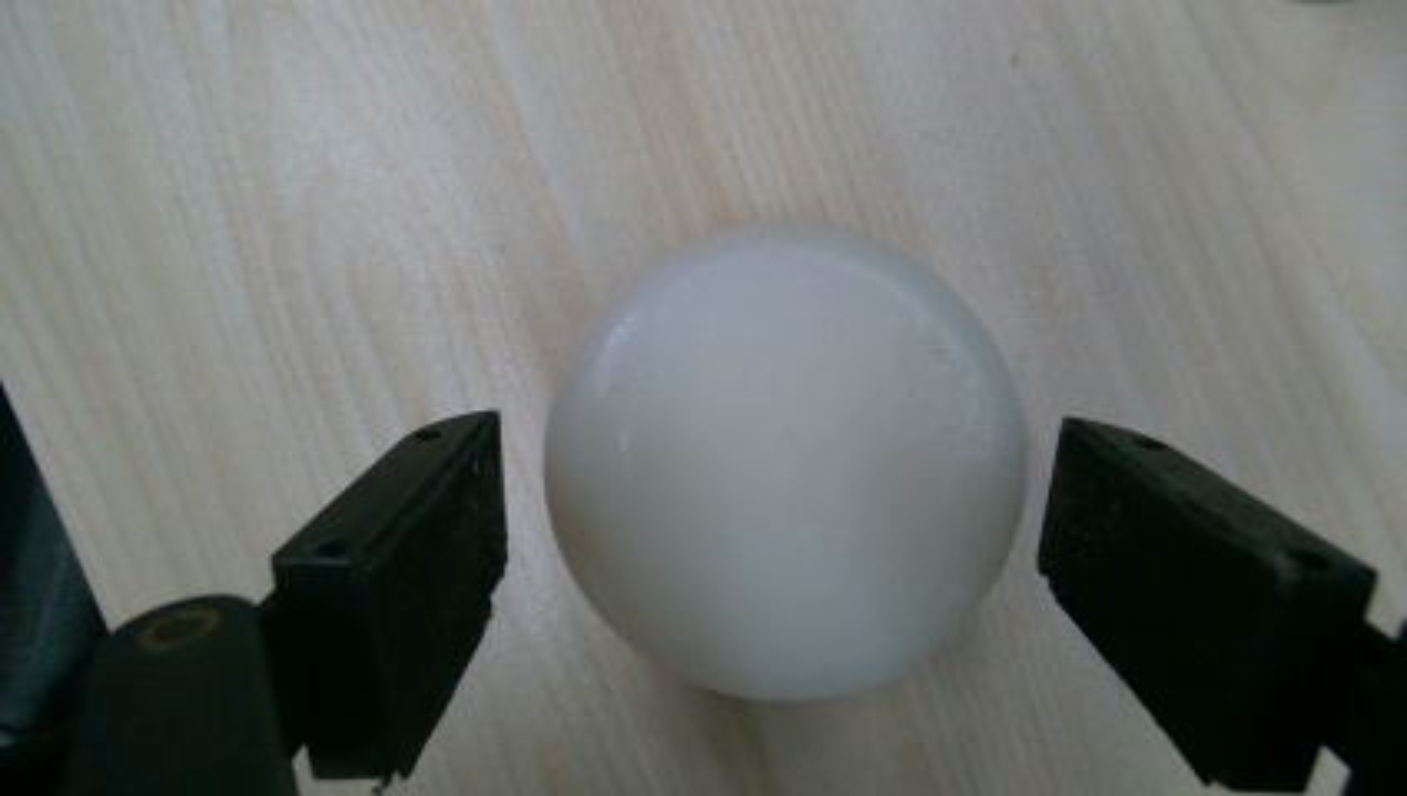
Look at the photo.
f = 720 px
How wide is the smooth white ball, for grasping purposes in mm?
My estimate is 63 millimeters.
